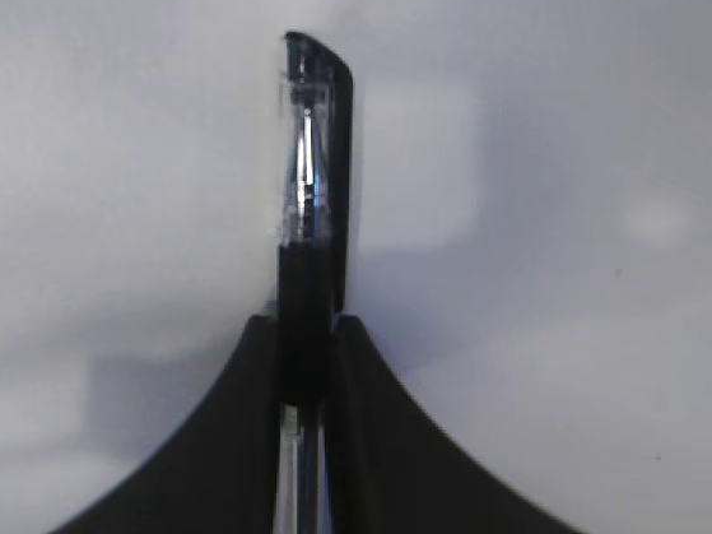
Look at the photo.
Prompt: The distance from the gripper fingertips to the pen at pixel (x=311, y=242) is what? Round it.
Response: ~2 centimeters

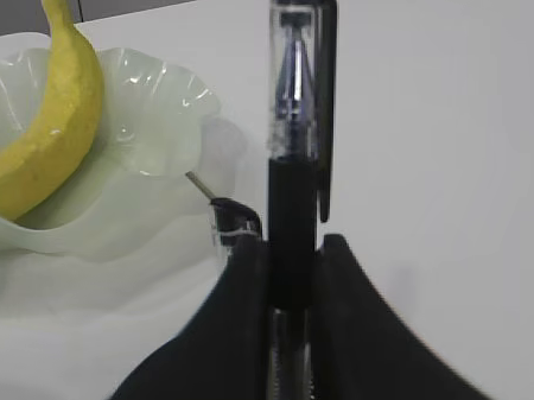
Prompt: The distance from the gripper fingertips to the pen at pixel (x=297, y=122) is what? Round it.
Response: ~3 centimeters

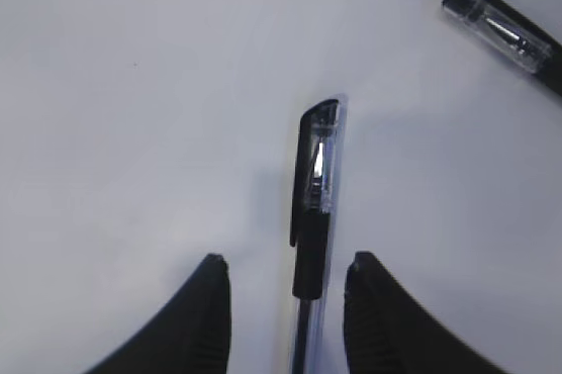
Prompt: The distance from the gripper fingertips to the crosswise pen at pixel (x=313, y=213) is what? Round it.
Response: ~5 centimeters

